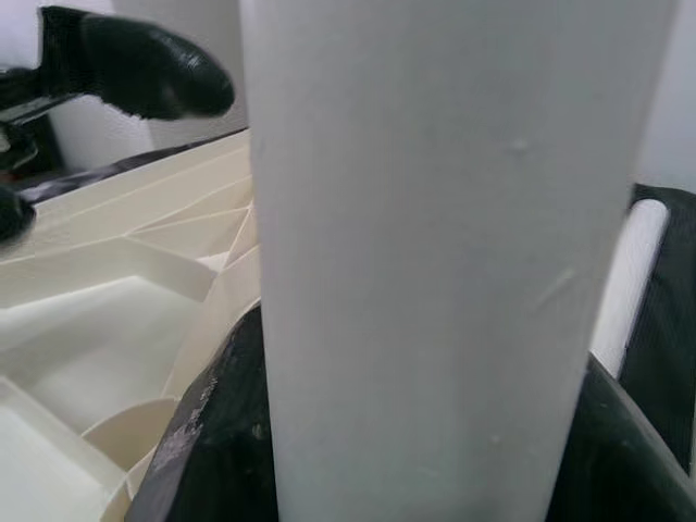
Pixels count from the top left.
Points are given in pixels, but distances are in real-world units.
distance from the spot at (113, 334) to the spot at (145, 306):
0.032 m
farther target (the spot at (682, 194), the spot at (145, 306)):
the spot at (682, 194)
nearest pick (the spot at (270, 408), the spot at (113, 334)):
the spot at (270, 408)
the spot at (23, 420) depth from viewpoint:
0.176 m
